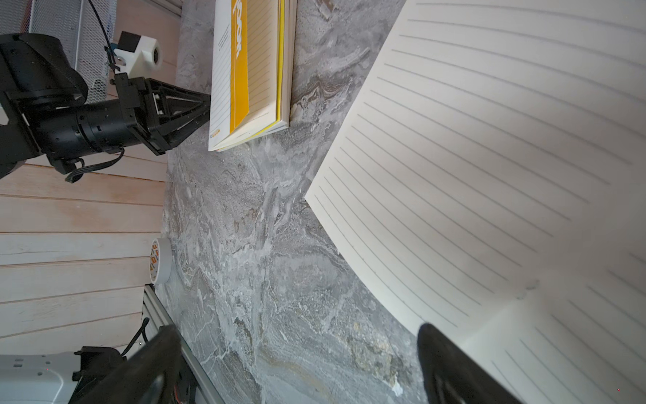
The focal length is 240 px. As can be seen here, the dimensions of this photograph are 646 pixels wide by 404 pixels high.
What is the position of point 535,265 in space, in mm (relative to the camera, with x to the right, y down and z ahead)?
(97, 27, 122)

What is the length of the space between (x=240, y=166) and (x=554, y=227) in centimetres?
30.1

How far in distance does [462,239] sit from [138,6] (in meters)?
0.855

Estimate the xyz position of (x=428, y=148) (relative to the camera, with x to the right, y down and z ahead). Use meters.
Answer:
(0.064, -0.031, 0.157)

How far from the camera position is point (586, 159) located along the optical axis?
4.47 inches

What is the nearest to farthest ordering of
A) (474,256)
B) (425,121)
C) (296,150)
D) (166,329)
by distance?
1. (166,329)
2. (474,256)
3. (425,121)
4. (296,150)

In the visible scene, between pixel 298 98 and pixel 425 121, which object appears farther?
pixel 298 98

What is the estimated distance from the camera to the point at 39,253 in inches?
18.51

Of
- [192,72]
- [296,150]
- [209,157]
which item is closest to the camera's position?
[296,150]

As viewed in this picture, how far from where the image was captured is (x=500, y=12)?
0.137m

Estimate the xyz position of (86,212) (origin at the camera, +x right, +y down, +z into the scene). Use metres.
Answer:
(-0.552, 0.023, 0.519)

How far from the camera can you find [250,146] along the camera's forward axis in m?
0.306

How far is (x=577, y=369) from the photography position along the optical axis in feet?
0.366

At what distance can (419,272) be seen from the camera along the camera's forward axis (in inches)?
6.13

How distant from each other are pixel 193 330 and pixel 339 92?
0.406m

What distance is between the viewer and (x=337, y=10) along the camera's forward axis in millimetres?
218

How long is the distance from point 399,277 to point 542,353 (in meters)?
0.068

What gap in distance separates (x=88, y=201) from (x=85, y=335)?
0.308m

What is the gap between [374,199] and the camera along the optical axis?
0.589 feet

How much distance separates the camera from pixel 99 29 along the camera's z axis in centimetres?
47.4

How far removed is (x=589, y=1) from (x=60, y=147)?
44.0 centimetres

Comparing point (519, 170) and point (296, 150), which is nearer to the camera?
point (519, 170)

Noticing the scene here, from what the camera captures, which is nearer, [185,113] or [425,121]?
[425,121]
